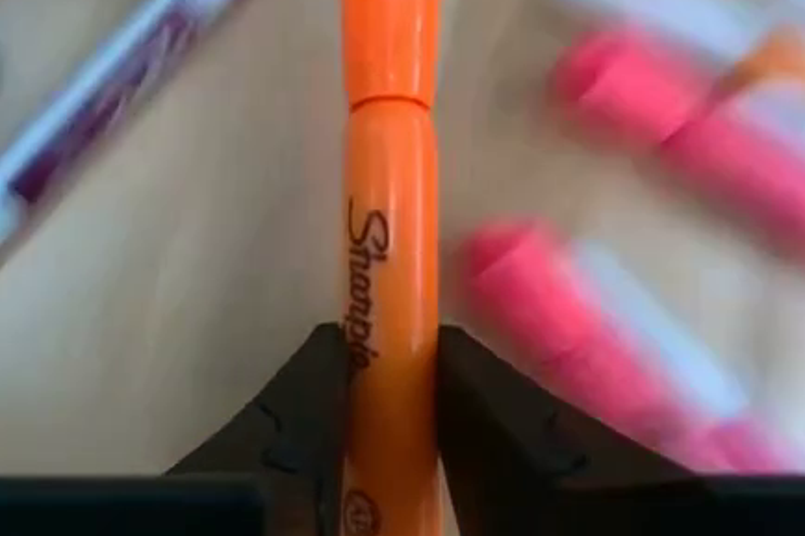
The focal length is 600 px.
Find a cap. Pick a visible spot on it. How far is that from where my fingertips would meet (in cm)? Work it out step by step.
Where the fingertips would meet: pixel (393, 358), depth ≈ 11.0 cm
Cap: pixel (388, 25), depth ≈ 10.1 cm
Forward = object depth − fingertip depth = 10.1 − 11.0 = -0.9 cm
Right of the fingertips ≈ -0.2 cm
Down from the fingertips ≈ -5.7 cm
Straight-line distance = √(forward² + right² + down²) = √((-0.9)² + (-0.2)² + (-5.7)²) = 5.8 cm
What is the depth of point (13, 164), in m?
0.100
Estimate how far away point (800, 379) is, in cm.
14.9
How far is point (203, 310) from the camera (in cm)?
11.3
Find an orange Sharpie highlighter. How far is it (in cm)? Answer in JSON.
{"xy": [388, 230], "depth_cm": 9.7}
